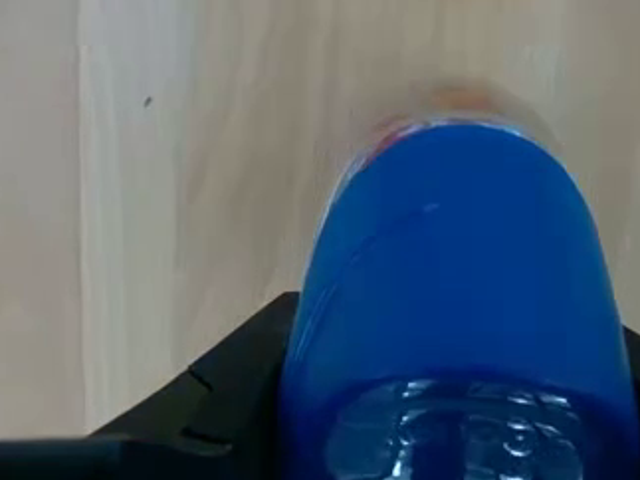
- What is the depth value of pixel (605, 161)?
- 151 millimetres
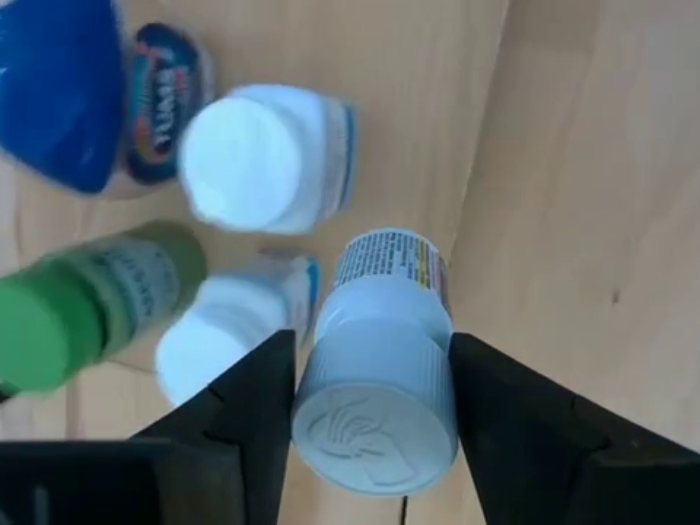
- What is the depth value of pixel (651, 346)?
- 261 millimetres
